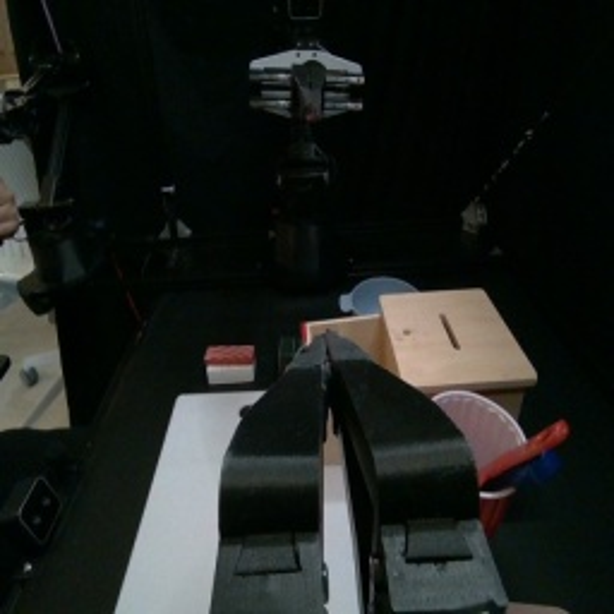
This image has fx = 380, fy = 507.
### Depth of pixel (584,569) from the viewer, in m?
Around 0.354m

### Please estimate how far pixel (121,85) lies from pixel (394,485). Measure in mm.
Around 907mm

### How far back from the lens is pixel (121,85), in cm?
Around 78.8cm

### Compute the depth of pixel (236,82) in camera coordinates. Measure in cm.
Around 77.1cm

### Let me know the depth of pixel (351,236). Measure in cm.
Around 91.2cm

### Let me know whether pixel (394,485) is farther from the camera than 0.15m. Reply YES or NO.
NO

